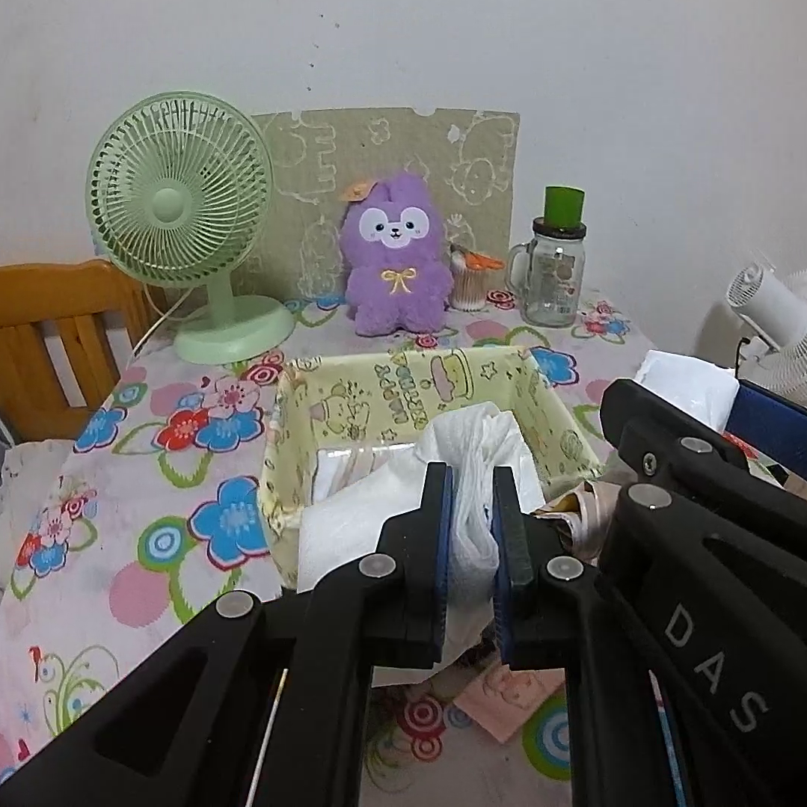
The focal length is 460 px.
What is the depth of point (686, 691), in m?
0.04
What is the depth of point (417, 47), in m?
0.53
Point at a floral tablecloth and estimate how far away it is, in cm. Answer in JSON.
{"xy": [160, 508], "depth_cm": 31.0}
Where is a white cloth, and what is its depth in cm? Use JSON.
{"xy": [482, 455], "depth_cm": 11.3}
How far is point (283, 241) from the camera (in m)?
0.63
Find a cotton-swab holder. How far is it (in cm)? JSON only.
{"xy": [470, 280], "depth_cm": 63.3}
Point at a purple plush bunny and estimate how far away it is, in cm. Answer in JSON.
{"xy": [393, 253], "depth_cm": 55.9}
